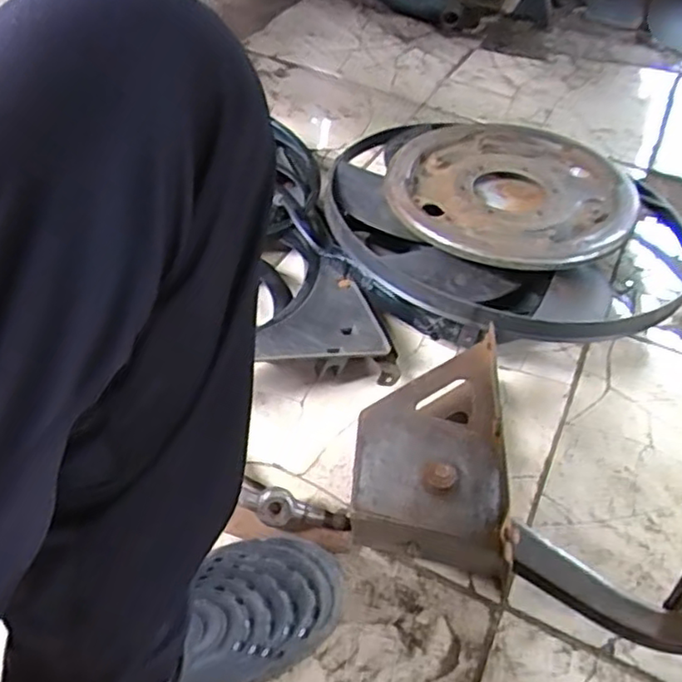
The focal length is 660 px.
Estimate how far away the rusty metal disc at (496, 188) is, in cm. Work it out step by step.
Opposite edges: (388, 166), (634, 227)
Actual span ≈ 29.8 cm
Span in pixels = √((634 − 388)² + (227 − 166)²) = 253 px
Distance = focal length × actual span / span in pixels = 660 × 29.8 / 253 = 77.7 cm
